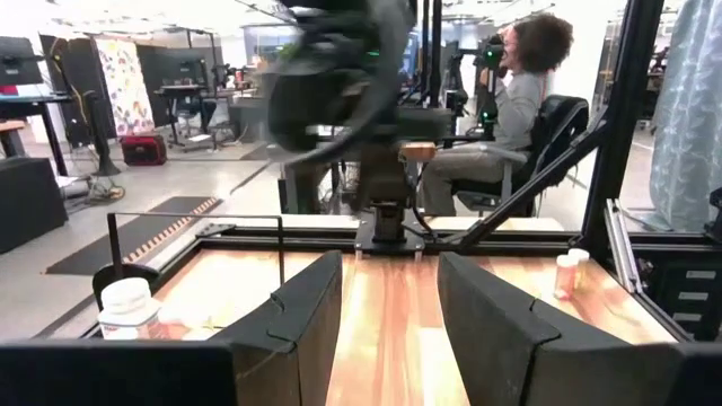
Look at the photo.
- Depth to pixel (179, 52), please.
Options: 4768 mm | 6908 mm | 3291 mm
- 4768 mm
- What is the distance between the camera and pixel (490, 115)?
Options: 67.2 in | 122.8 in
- 67.2 in
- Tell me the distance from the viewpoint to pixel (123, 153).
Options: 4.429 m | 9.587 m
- 4.429 m
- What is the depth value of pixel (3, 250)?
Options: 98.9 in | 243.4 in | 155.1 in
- 98.9 in
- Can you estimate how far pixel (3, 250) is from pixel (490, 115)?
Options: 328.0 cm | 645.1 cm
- 328.0 cm
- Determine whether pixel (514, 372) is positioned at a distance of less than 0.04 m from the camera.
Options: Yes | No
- No
